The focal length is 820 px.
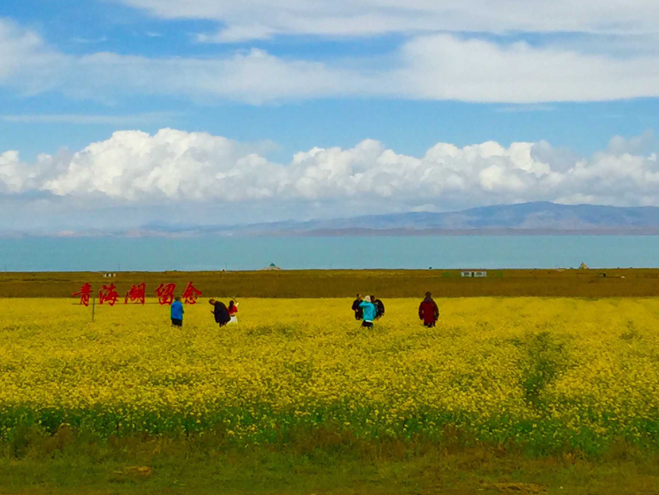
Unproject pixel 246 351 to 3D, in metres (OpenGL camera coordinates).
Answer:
(-2.80, -3.52, -27.94)

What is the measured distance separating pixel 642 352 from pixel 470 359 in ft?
22.0

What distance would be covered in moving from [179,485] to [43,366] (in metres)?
11.9

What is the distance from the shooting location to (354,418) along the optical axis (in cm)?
1784

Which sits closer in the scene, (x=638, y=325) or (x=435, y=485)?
(x=435, y=485)

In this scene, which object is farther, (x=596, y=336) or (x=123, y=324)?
(x=123, y=324)

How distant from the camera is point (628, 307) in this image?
5611cm

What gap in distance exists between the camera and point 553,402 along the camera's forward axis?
19.6 meters

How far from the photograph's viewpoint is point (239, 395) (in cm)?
1989

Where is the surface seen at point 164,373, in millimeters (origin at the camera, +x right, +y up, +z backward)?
(-4559, -3482, -22688)

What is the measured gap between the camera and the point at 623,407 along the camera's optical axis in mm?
18784

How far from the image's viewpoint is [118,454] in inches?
625

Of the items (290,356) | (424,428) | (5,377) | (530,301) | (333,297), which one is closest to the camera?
(424,428)

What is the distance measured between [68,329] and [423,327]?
1618cm

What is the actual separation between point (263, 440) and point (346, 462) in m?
2.05

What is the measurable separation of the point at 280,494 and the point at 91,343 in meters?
19.9

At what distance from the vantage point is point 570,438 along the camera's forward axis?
16.5m

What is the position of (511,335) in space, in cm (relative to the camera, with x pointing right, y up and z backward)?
(751, -362, -3399)

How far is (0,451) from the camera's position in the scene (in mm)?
16139

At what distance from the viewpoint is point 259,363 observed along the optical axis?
2430 centimetres

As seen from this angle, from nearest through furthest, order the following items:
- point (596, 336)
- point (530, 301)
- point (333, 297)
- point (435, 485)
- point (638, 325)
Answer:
point (435, 485)
point (596, 336)
point (638, 325)
point (530, 301)
point (333, 297)

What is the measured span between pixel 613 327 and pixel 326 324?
13398 mm

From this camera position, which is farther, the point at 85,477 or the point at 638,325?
the point at 638,325
